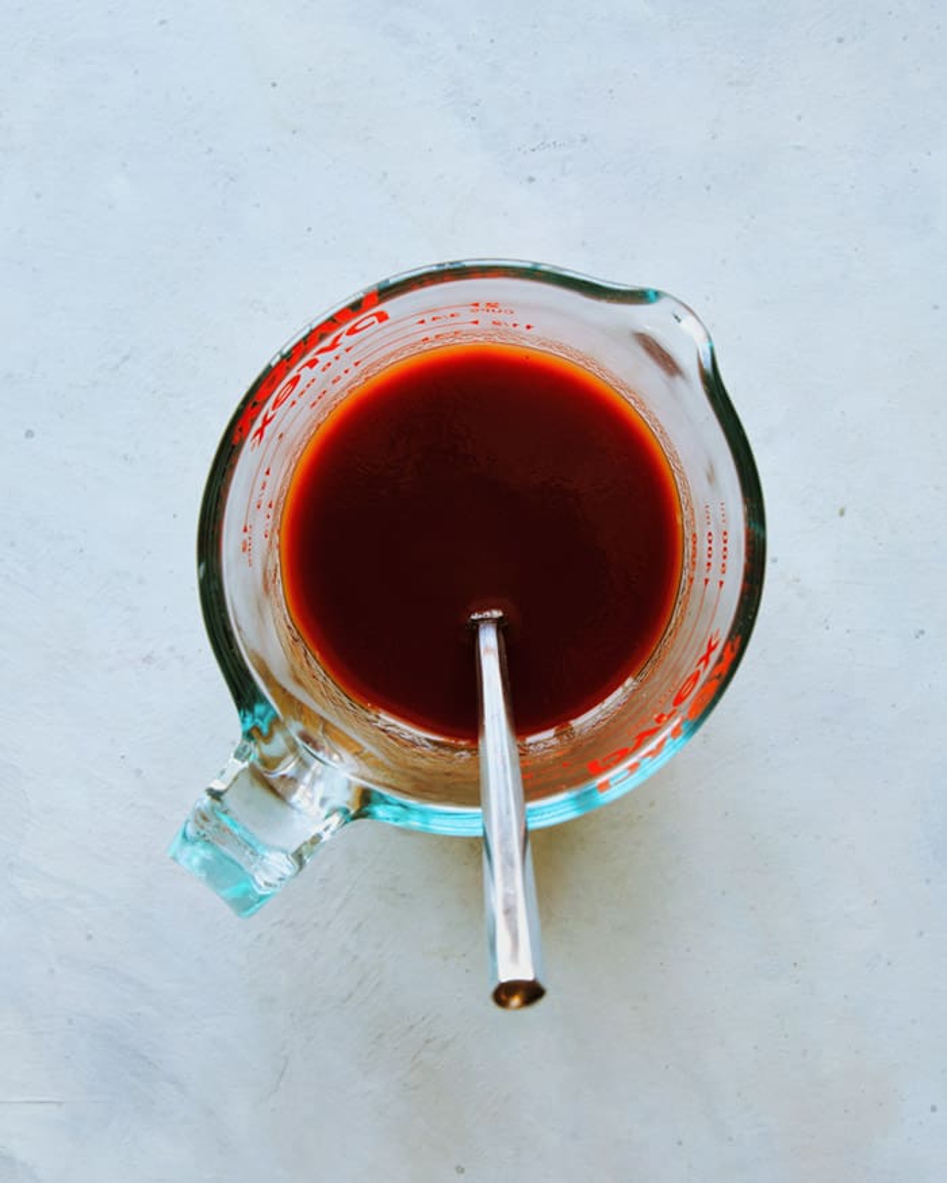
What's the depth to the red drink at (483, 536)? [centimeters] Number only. 47.4
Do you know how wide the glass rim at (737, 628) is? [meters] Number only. 0.143
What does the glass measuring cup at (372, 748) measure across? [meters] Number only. 0.145
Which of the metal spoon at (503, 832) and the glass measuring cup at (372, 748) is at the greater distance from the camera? glass measuring cup
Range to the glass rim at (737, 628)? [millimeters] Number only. 439
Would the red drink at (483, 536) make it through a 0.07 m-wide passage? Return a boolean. false
